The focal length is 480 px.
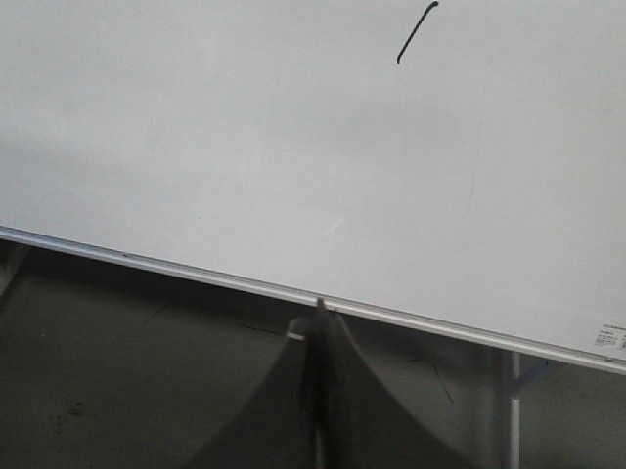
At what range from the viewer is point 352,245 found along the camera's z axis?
0.486m

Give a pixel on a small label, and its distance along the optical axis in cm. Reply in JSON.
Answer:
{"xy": [608, 338], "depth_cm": 47.2}

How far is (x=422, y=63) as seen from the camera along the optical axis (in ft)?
1.308

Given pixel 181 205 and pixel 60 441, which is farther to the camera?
pixel 60 441

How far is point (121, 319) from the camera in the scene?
123.1cm

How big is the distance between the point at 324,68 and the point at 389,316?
261 millimetres

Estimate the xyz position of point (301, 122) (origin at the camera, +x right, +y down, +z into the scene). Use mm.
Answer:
(-8, -92, 441)

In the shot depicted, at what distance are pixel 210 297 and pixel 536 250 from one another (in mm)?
952

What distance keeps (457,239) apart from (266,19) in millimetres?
263

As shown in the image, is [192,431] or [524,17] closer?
[524,17]

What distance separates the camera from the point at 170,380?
3.770 ft

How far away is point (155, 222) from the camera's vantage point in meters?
0.522

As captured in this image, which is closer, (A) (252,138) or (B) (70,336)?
(A) (252,138)

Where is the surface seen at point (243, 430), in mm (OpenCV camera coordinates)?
(-10, 30, 70)

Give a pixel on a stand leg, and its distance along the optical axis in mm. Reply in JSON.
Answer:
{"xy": [515, 411], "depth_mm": 1008}

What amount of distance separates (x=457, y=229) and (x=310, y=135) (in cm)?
16.4

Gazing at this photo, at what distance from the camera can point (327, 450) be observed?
0.088m

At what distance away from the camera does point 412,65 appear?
400 mm

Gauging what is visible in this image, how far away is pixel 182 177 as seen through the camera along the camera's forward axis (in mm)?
491
